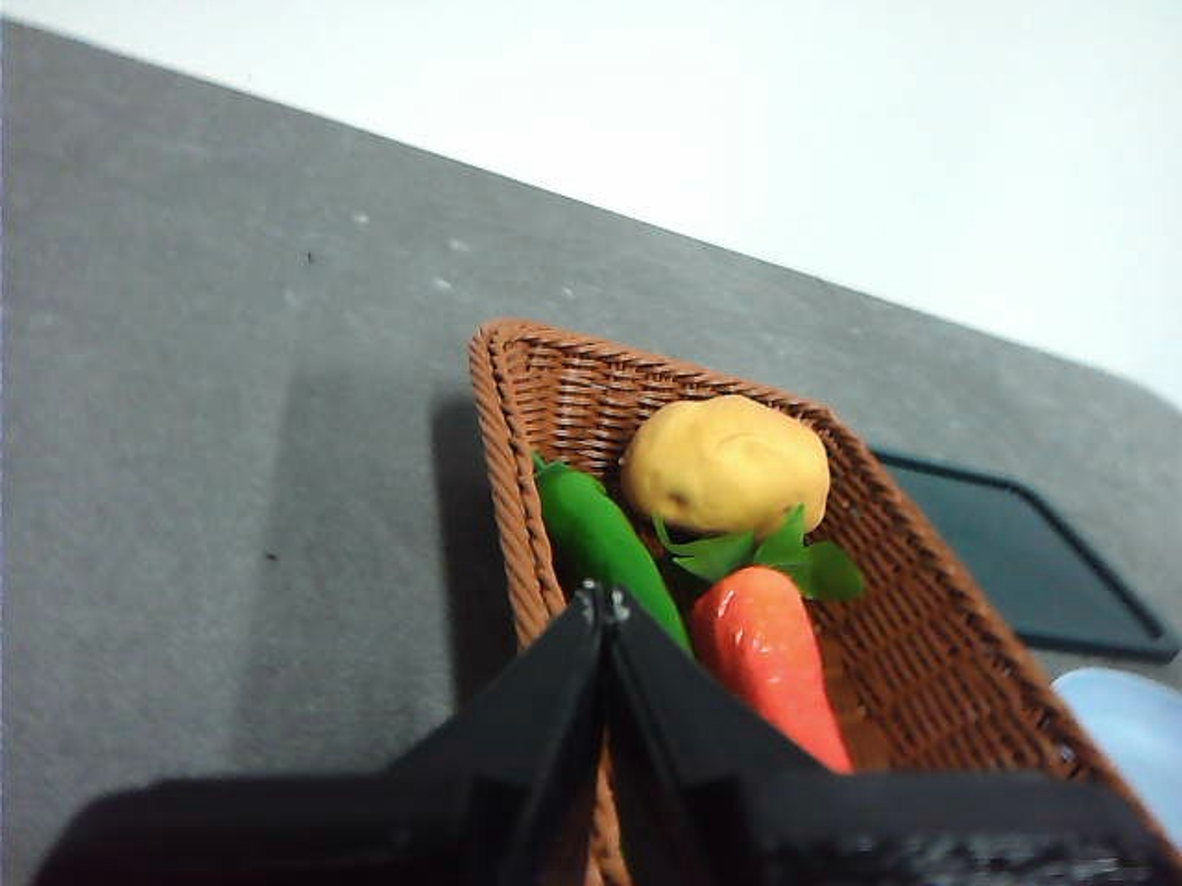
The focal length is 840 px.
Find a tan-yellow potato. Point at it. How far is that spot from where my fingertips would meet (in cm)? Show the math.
Where the fingertips would meet: at (604, 613), depth ≈ 13.3 cm
Tan-yellow potato: at (724, 462), depth ≈ 34.1 cm
Ahead = object depth - fingertip depth = 34.1 - 13.3 = 20.8 cm
Right of the fingertips ≈ 4.9 cm
Down from the fingertips ≈ -1.9 cm
Straight-line distance = √(ahead² + right² + down²) = √(20.8² + 4.9² + (-1.9)²) = 21.5 cm
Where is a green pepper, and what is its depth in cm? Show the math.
Position in the image: (588, 526)
Opposite edges: (574, 576), (636, 536)
Apparent span = √((636 - 574)² + (576 - 536)²) = 74 px
Physical span ≈ 2.6 cm
Depth = focal length · physical span / apparent span = 840 · 2.6 / 74 = 29.5 cm
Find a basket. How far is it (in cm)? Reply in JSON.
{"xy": [933, 682], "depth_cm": 31.4}
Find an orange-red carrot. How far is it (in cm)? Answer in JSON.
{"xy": [748, 622], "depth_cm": 28.1}
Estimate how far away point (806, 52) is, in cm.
74.9
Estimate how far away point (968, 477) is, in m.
0.591
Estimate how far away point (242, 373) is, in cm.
36.2
